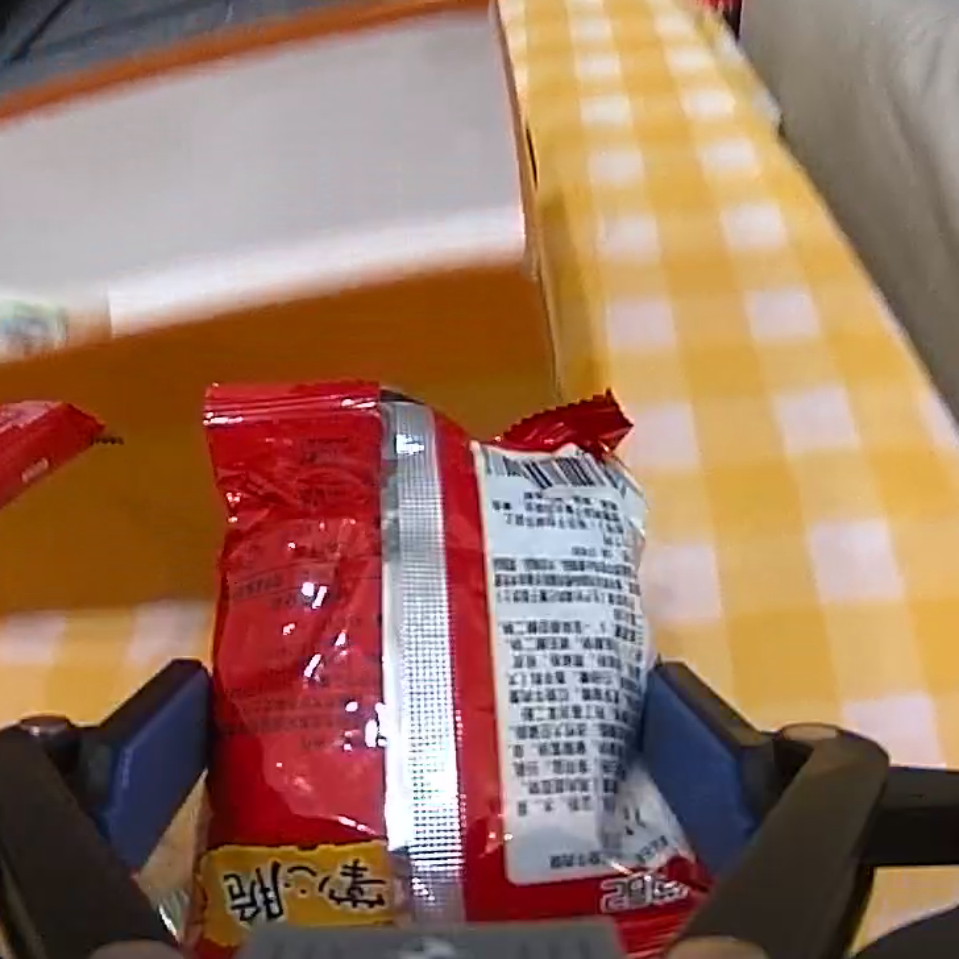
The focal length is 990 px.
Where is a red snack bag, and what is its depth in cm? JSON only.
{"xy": [427, 644], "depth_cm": 12.9}
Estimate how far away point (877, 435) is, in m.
0.307
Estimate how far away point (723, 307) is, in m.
0.369
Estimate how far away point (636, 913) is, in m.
0.115
